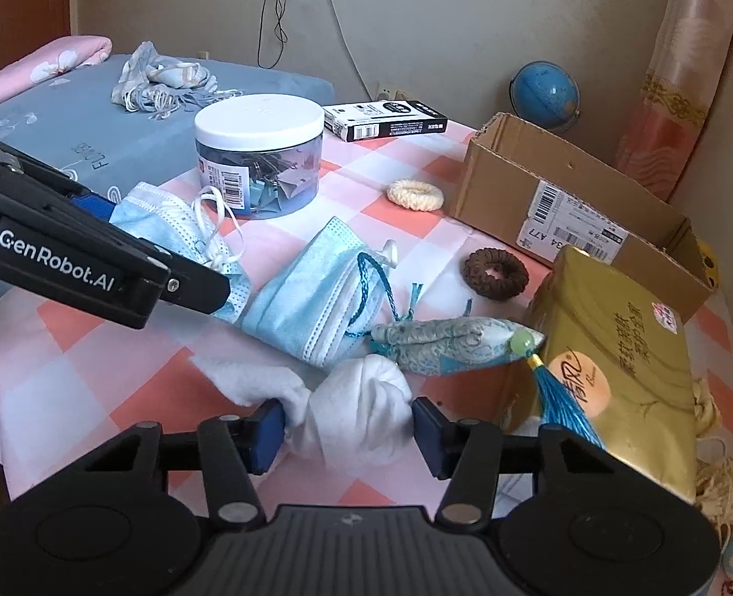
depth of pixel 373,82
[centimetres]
approx. 128.4 cm
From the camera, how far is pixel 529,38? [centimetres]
approx. 90.8 cm
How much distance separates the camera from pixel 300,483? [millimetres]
approx. 143 mm
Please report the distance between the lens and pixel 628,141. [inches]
approx. 26.7 in
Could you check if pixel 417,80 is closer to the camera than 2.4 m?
yep
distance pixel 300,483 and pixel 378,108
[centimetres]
approx. 41.8 cm
